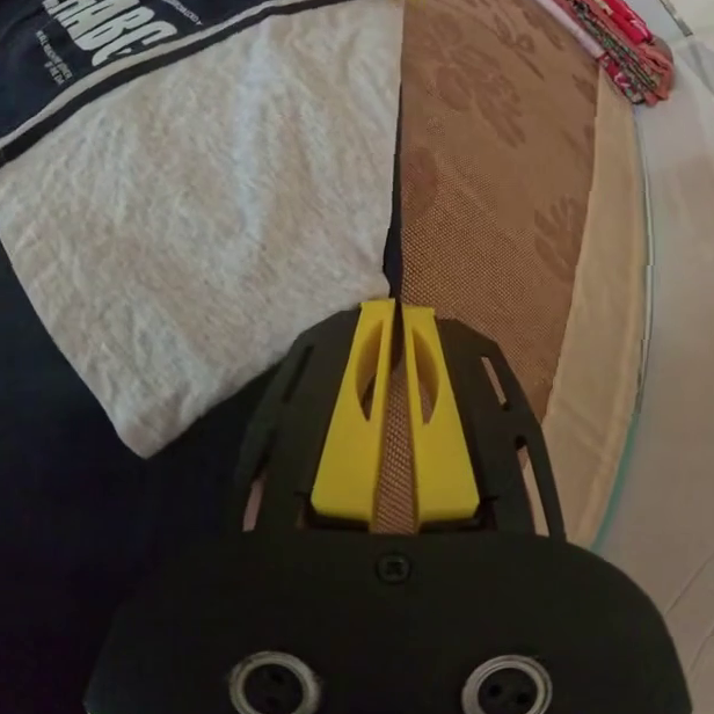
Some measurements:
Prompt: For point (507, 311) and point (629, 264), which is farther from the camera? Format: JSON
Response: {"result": "point (629, 264)"}

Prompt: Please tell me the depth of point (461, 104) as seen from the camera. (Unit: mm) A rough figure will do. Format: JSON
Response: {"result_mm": 271}

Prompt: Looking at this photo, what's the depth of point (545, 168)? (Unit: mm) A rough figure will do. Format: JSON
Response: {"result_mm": 312}

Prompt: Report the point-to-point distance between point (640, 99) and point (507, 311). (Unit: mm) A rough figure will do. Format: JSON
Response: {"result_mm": 1033}

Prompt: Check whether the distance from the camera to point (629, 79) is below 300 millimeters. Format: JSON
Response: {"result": false}

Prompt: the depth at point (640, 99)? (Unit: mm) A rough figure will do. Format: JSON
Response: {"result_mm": 528}

